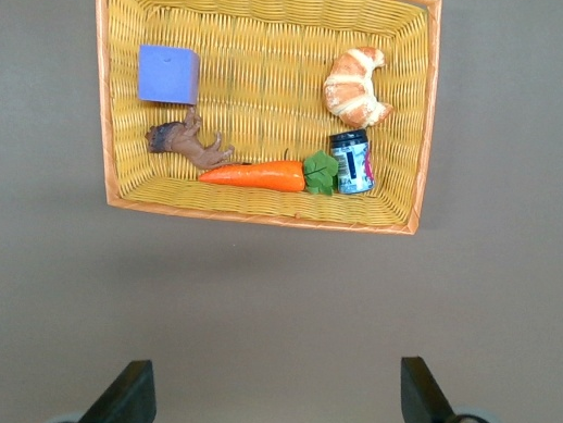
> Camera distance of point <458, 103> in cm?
about 54.5 cm
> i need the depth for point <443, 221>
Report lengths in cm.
about 57.7 cm
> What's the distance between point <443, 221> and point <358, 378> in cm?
about 27.0 cm
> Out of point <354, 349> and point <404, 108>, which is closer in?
point <404, 108>
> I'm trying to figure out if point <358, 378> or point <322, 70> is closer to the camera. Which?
point <322, 70>
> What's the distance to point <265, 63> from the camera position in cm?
about 54.6 cm
